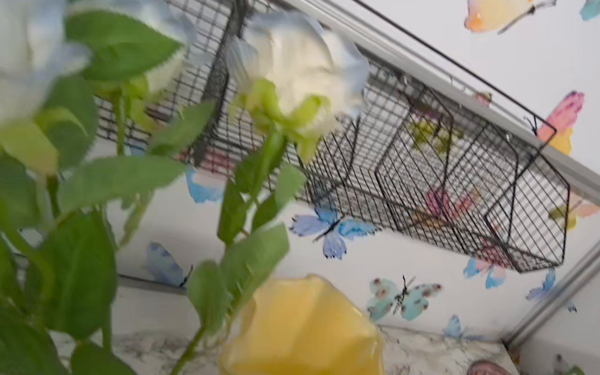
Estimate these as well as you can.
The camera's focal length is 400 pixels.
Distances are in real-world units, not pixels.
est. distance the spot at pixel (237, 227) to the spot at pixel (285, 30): 9.4 cm
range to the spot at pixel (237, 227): 21.1 cm
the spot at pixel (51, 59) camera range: 13.7 cm
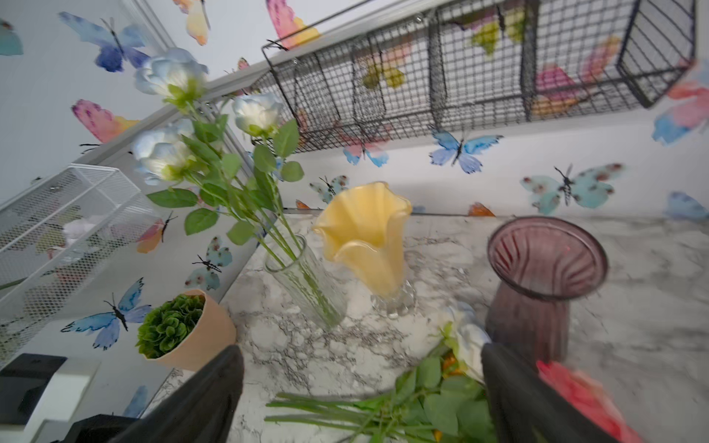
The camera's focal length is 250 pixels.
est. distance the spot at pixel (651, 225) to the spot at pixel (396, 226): 48.0 cm
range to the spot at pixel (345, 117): 54.0 cm
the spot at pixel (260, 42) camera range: 50.1 cm
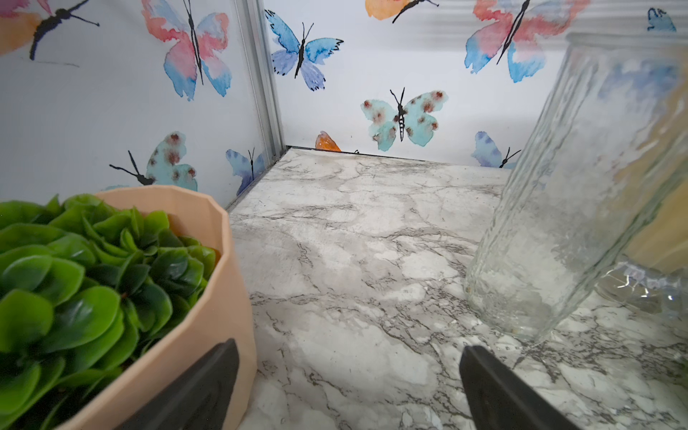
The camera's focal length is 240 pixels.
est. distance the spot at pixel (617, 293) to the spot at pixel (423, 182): 24.8 cm
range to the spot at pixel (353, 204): 35.3 cm
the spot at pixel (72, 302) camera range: 9.5 cm
